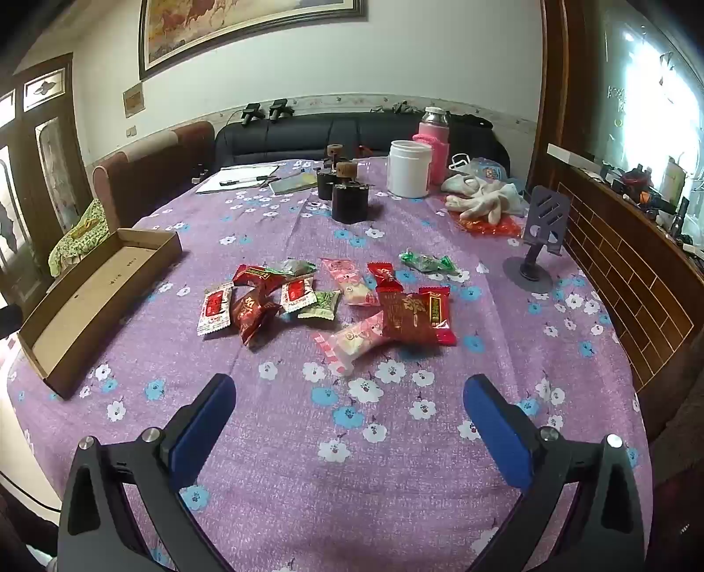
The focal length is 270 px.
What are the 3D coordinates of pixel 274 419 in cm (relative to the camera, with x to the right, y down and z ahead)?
(-5.8, 9.4, 18.4)

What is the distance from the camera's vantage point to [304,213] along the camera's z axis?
1.428ft

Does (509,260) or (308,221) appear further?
(308,221)

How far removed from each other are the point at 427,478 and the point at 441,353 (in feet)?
0.37

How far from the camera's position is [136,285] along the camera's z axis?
0.28 m

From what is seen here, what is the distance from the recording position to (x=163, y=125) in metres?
1.51

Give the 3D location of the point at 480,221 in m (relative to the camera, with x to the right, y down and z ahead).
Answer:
(0.221, -0.126, 0.411)

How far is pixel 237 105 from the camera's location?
1.43 metres

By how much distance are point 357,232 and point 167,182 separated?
1.53 m

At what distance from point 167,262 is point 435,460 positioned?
1.363 ft

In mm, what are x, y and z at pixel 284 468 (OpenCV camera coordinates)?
(-46, 119, 155)

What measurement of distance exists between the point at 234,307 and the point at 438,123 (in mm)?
537

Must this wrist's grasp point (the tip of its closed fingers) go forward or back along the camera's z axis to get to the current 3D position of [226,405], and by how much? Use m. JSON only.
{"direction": "back", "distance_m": 0.034}

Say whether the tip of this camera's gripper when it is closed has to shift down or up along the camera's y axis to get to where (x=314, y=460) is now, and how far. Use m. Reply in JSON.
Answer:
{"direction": "down", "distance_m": 0.077}

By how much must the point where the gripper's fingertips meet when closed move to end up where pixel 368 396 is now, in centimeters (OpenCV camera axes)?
(1.3, 4.2, 7.2)

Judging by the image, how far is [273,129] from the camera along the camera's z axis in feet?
4.42

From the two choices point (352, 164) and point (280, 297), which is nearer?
point (280, 297)

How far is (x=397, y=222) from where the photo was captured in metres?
0.41

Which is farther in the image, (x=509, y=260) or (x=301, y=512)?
(x=509, y=260)

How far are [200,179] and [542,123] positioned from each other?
6.846 feet

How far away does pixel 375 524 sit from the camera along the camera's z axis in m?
0.12

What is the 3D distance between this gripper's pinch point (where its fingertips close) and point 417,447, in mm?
94

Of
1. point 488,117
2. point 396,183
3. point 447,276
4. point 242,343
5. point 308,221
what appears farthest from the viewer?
point 488,117

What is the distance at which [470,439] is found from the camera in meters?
0.17

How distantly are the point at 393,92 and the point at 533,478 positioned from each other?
1825mm

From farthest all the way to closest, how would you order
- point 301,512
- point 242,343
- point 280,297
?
point 280,297
point 242,343
point 301,512

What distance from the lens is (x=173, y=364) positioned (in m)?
0.21
